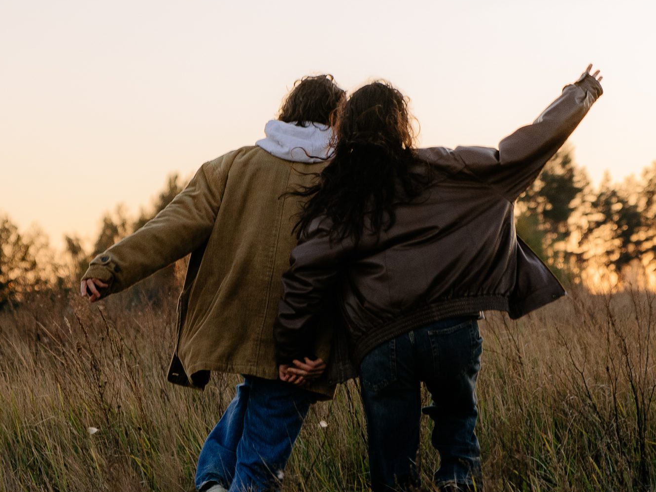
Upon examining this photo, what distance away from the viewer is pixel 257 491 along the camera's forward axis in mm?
2943

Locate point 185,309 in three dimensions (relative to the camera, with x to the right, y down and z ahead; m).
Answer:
(-0.58, 0.26, 3.24)

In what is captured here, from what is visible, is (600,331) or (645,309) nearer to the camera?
(600,331)

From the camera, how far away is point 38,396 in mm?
4580

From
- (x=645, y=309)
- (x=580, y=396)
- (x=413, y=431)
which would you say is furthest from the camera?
(x=645, y=309)

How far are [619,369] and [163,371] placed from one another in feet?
9.06

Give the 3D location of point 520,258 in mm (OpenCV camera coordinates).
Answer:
(744, 49, 2914)

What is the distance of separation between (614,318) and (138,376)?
125 inches

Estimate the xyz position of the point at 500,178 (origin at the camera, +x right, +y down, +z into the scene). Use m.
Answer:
(0.63, -0.25, 2.75)

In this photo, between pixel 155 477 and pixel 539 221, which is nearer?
pixel 155 477

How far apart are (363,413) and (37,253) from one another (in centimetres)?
685

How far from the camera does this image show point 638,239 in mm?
53091

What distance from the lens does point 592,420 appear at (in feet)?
11.3

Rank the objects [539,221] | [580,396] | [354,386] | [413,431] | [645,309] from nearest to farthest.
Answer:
[413,431] → [580,396] → [354,386] → [645,309] → [539,221]

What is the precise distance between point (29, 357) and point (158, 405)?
135cm

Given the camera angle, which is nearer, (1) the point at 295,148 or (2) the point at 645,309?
(1) the point at 295,148

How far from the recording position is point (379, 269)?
105 inches

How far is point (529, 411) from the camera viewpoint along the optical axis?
3.84m

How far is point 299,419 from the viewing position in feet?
10.0

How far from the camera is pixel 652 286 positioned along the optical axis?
7277 millimetres

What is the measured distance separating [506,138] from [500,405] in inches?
64.6

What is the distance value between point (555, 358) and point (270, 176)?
2.21m

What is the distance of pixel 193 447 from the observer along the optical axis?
3965mm
